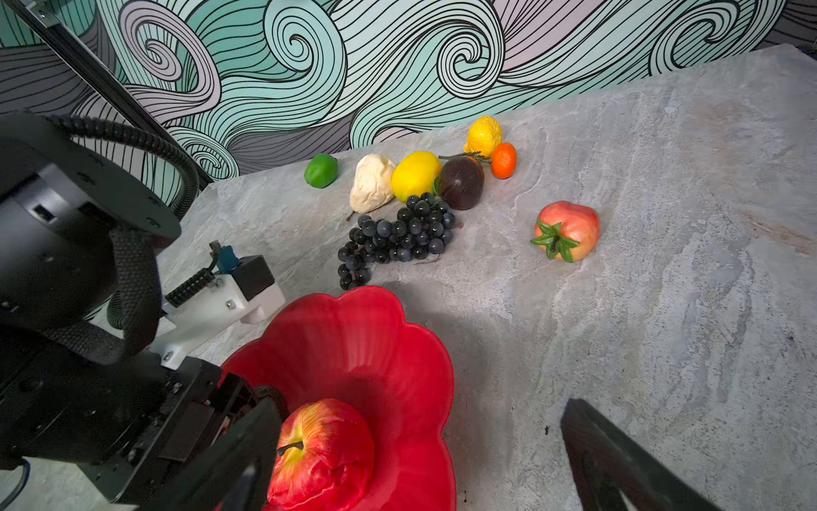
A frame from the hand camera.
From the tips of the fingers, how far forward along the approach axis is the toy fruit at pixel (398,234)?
24.5 cm

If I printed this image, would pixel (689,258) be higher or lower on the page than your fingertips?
higher

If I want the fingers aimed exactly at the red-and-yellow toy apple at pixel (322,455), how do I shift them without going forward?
6.5 cm left / 11.7 cm down

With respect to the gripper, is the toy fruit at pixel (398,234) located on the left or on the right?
left

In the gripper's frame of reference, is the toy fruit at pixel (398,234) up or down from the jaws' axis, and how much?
4.4 cm down

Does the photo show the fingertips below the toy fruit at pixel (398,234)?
yes

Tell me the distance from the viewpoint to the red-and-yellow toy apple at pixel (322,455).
19.7 cm

